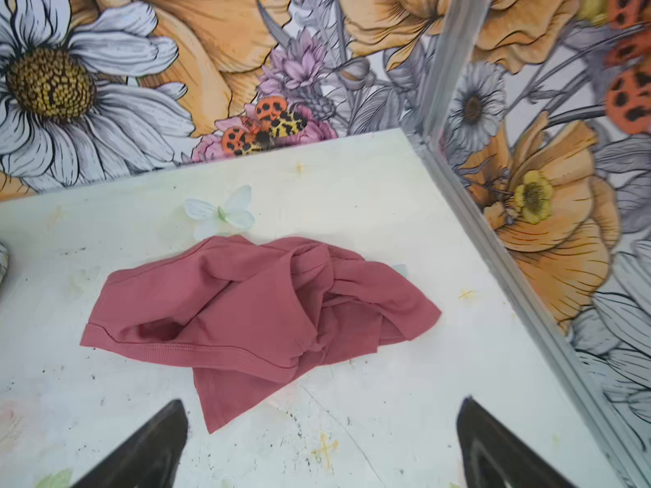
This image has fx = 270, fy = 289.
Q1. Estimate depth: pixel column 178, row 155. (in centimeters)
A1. About 48.0 cm

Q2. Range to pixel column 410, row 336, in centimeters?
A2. About 29.4 cm

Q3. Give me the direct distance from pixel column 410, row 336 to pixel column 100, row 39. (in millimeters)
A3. About 496 mm

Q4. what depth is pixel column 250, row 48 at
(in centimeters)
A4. About 39.1 cm

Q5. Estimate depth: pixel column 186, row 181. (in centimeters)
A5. About 44.6 cm

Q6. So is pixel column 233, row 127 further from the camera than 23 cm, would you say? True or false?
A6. True

